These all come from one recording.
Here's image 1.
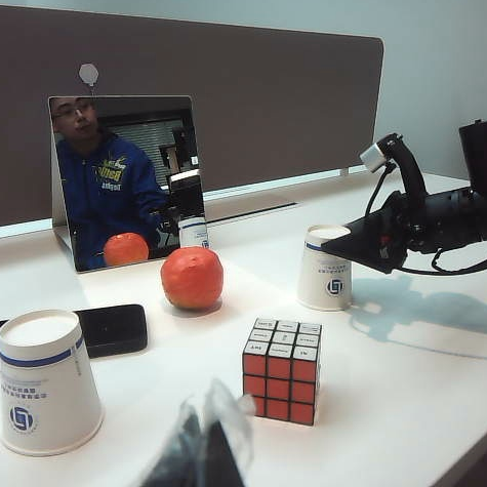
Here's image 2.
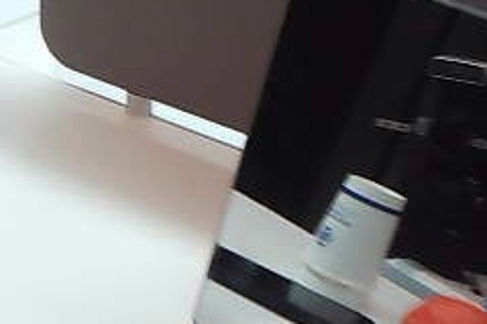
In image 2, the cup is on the right.
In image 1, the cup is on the left.
